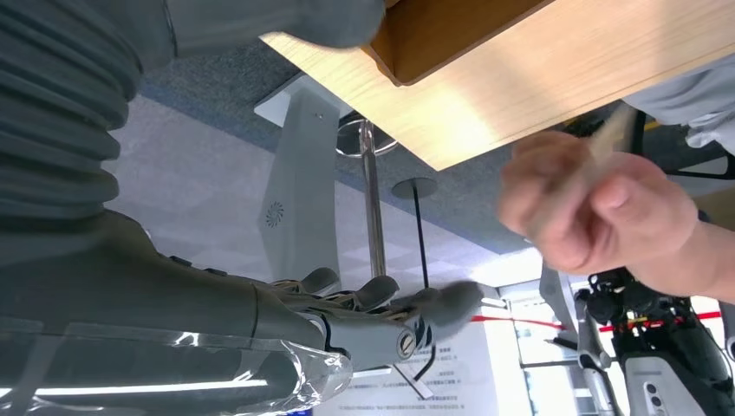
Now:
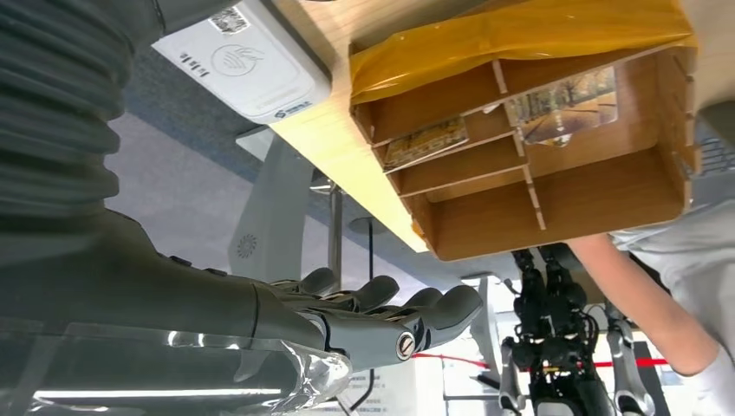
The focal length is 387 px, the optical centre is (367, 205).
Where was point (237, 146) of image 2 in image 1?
[256, 116]
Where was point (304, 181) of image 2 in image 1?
[329, 144]
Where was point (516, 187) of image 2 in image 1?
out of view
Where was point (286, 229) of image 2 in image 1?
[314, 192]
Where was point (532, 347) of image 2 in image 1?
[612, 297]
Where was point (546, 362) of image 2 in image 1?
[631, 312]
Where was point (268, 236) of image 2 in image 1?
[294, 200]
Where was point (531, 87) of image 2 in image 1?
out of view
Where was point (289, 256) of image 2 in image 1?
[320, 220]
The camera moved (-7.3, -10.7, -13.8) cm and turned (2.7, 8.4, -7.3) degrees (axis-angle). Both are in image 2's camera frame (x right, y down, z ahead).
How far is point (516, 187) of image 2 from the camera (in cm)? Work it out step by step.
Match in image 1: out of view, so can't triangulate
Estimated depth ≈ 35.2 cm
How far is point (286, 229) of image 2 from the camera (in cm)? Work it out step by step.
Match in image 1: (314, 192)
Lens distortion: small
Without the rotation = (314, 192) rotated by (-2.7, -8.4, 7.3) degrees = (256, 200)
Disparity in x = 256 − 286 = -30 px
Pixels from centre = 256 − 367 = -111 px
Depth = (focal length × move right − pixels from centre × move ahead) / disparity = (387 × (-7.3) − (-111) × (-13.8)) / (-30) = (-2825.1 − 1531.8) / (-30) = -4356.9 / (-30) = 145.2 cm
